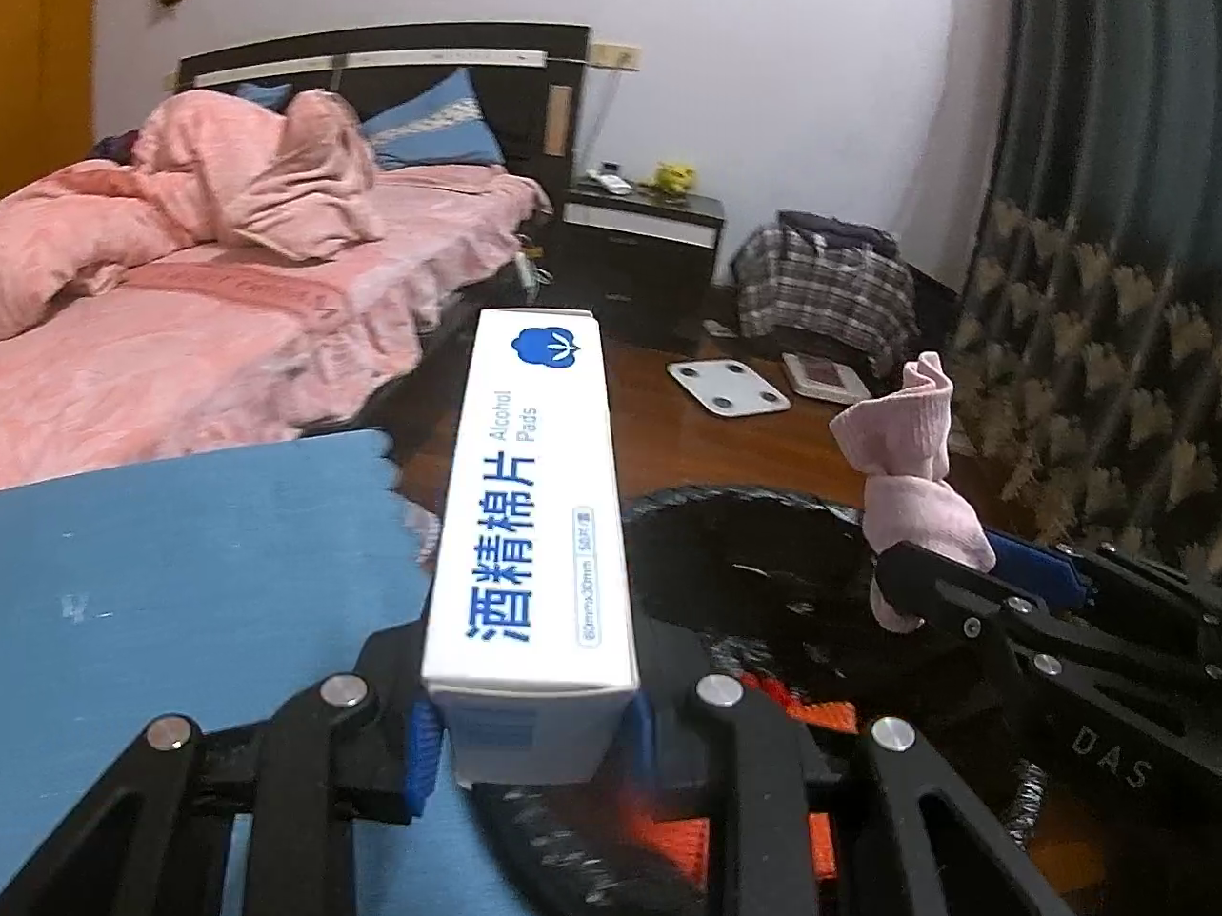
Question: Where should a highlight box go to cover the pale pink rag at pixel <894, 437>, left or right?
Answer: Right

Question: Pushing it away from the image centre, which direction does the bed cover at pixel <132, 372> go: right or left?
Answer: Left

